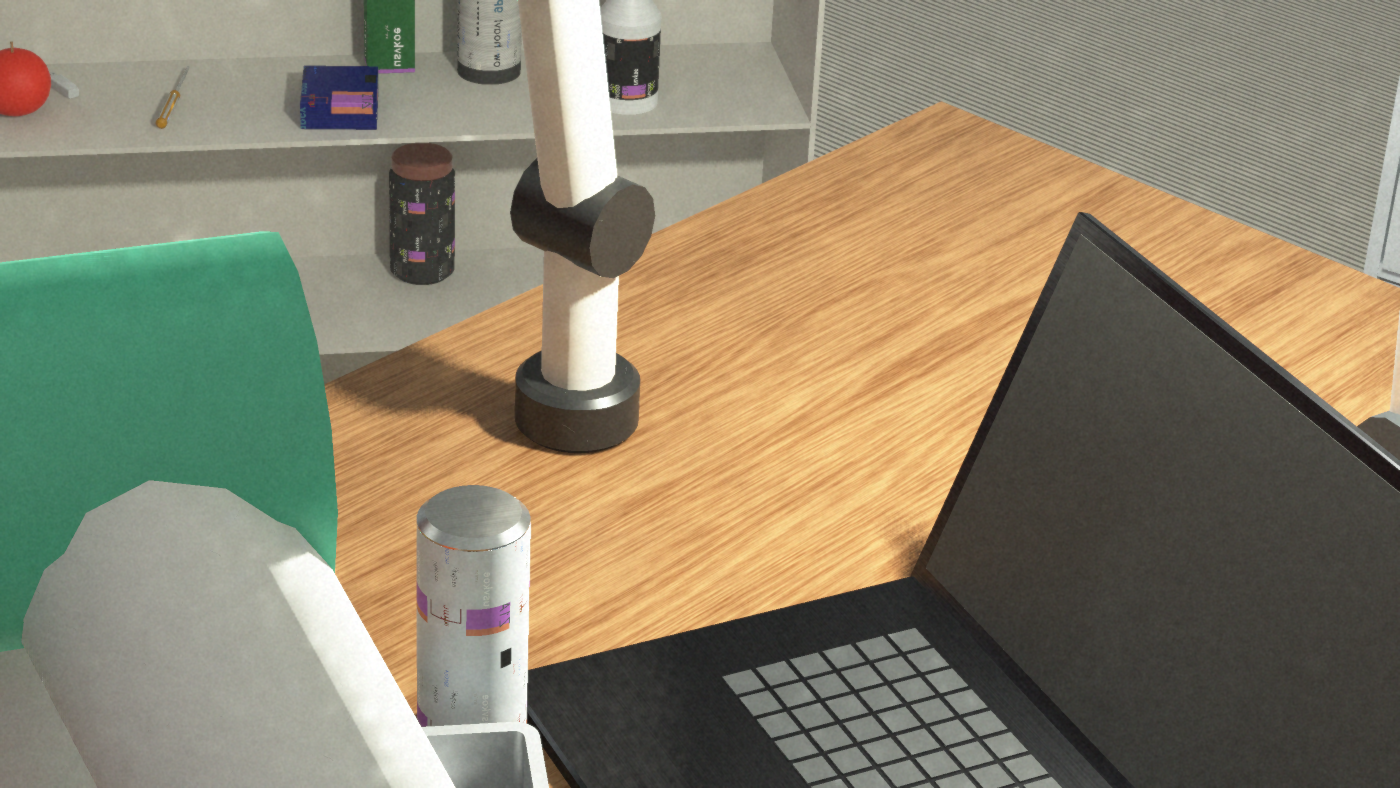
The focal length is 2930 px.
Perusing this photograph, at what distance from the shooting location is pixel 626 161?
300.3cm

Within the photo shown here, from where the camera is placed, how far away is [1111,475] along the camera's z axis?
143.2cm

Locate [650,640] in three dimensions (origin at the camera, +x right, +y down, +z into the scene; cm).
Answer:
(-2.5, 12.5, 148.9)

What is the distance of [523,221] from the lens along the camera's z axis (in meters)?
1.61

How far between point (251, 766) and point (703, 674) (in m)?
0.77

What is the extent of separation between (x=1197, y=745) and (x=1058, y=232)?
0.63m

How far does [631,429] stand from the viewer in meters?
1.67

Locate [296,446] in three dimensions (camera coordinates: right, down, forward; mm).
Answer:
(-103, 13, 746)

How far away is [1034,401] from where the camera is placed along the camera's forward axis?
1488mm

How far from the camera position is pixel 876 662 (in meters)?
1.48

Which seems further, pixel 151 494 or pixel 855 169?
pixel 855 169

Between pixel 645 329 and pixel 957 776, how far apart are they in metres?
0.47

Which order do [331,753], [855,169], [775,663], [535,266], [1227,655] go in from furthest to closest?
[535,266]
[855,169]
[775,663]
[1227,655]
[331,753]

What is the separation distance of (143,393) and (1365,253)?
9.960 feet

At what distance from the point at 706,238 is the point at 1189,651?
611mm

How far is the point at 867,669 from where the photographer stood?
58.05 inches

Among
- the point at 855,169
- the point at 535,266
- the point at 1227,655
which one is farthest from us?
the point at 535,266

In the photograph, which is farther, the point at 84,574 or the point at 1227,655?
the point at 1227,655

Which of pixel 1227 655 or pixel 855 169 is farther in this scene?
pixel 855 169

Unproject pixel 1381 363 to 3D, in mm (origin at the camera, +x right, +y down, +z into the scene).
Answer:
(418, -19, 1795)

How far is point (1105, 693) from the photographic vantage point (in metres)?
1.42

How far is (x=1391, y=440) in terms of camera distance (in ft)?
4.95

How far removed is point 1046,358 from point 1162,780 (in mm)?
231
